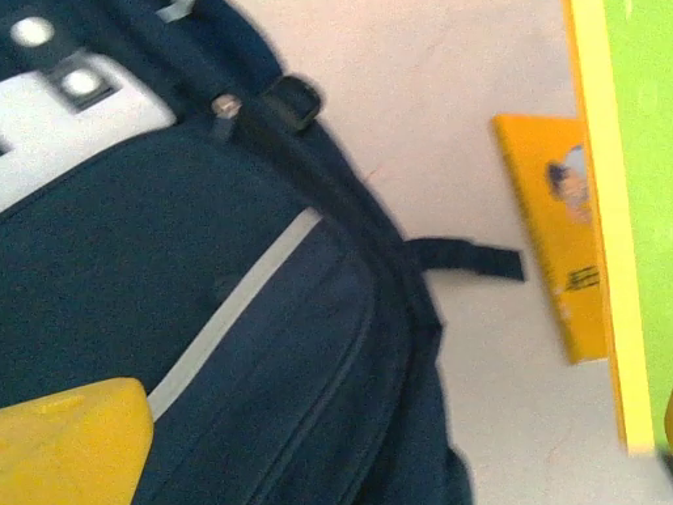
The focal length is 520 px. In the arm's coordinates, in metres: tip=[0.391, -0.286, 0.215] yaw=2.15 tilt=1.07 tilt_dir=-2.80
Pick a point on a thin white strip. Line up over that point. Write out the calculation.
Thin white strip: at (183, 370)
Where the gripper would land: (272, 477)
Gap right in the picture ~ -0.039 m
Gap up in the picture ~ 0.037 m
Picture right, in the arm's axes = (cos(yaw), sin(yaw)) = (cos(2.15), sin(2.15)) = (-0.547, 0.837)
Picture up, in the arm's axes = (-sin(yaw), cos(yaw)) = (-0.837, -0.547)
Move = gap right * picture right + gap up * picture up = -0.039 * (-0.547, 0.837) + 0.037 * (-0.837, -0.547) = (-0.010, -0.053) m
New position = tip + move = (0.391, -0.286) + (-0.010, -0.053) = (0.381, -0.339) m
Distance to move = sqrt((-0.010)**2 + (-0.053)**2) = 0.054 m
Already lined up (within 0.02 m)? 0.054 >= 0.02, so no
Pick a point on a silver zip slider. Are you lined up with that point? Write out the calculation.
Silver zip slider: at (224, 105)
Where the gripper would land: (272, 477)
Gap right in the picture ~ -0.049 m
Gap up in the picture ~ 0.186 m
Picture right, in the arm's axes = (cos(yaw), sin(yaw)) = (cos(2.15), sin(2.15)) = (-0.547, 0.837)
Picture up, in the arm's axes = (-sin(yaw), cos(yaw)) = (-0.837, -0.547)
Move = gap right * picture right + gap up * picture up = -0.049 * (-0.547, 0.837) + 0.186 * (-0.837, -0.547) = (-0.129, -0.143) m
New position = tip + move = (0.391, -0.286) + (-0.129, -0.143) = (0.262, -0.429) m
Distance to move = sqrt((-0.129)**2 + (-0.143)**2) = 0.193 m
Lined up (within 0.02 m)? 0.193 >= 0.02, so no
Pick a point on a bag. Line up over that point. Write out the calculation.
Bag: at (183, 240)
Where the gripper would land: (272, 477)
Gap right in the picture ~ -0.052 m
Gap up in the picture ~ 0.095 m
Picture right, in the arm's axes = (cos(yaw), sin(yaw)) = (cos(2.15), sin(2.15)) = (-0.547, 0.837)
Picture up, in the arm's axes = (-sin(yaw), cos(yaw)) = (-0.837, -0.547)
Move = gap right * picture right + gap up * picture up = -0.052 * (-0.547, 0.837) + 0.095 * (-0.837, -0.547) = (-0.051, -0.095) m
New position = tip + move = (0.391, -0.286) + (-0.051, -0.095) = (0.340, -0.381) m
Distance to move = sqrt((-0.051)**2 + (-0.095)**2) = 0.108 m
Already lined up (within 0.02 m)? 0.108 >= 0.02, so no
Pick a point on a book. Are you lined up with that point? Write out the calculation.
Book: at (542, 148)
Where the gripper would land: (272, 477)
Gap right in the picture ~ 0.202 m
Gap up in the picture ~ 0.260 m
Picture right, in the arm's axes = (cos(yaw), sin(yaw)) = (cos(2.15), sin(2.15)) = (-0.547, 0.837)
Picture up, in the arm's axes = (-sin(yaw), cos(yaw)) = (-0.837, -0.547)
Move = gap right * picture right + gap up * picture up = 0.202 * (-0.547, 0.837) + 0.260 * (-0.837, -0.547) = (-0.328, 0.027) m
New position = tip + move = (0.391, -0.286) + (-0.328, 0.027) = (0.063, -0.259) m
Distance to move = sqrt((-0.328)**2 + 0.027**2) = 0.329 m
Lined up (within 0.02 m)? 0.329 >= 0.02, so no
